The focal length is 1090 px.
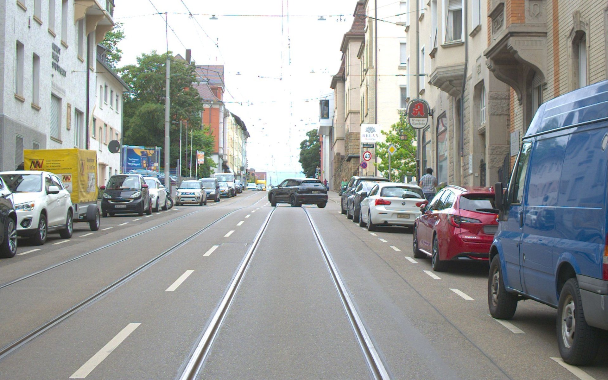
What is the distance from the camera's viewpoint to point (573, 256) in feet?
29.8

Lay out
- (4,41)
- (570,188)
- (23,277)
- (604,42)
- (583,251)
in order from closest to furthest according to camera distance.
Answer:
(583,251), (570,188), (23,277), (604,42), (4,41)

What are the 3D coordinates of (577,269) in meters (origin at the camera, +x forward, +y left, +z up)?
(9.23, -2.34, -0.71)

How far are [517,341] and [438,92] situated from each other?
116ft

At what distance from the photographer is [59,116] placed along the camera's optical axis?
1634 inches

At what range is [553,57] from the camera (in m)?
24.6

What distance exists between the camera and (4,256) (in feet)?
66.3

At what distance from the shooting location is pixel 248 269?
1767 centimetres

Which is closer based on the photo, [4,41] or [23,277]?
[23,277]

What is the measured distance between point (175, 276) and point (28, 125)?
21.9 m

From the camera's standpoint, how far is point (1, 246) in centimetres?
1816

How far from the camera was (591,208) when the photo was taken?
8742 millimetres

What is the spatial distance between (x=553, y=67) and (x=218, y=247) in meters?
8.68

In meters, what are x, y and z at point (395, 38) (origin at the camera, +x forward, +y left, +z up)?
(79.31, -6.81, 10.74)

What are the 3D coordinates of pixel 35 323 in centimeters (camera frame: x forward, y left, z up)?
(1101, 270, -138)

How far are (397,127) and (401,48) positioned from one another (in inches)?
227

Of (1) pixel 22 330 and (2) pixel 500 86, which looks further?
(2) pixel 500 86

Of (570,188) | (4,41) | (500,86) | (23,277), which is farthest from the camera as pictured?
(4,41)

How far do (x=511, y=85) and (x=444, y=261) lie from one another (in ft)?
48.1

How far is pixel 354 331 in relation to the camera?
35.2 ft

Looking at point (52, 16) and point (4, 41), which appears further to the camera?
point (52, 16)

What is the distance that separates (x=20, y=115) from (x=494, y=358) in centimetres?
2871

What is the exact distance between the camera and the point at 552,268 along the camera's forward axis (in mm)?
9727
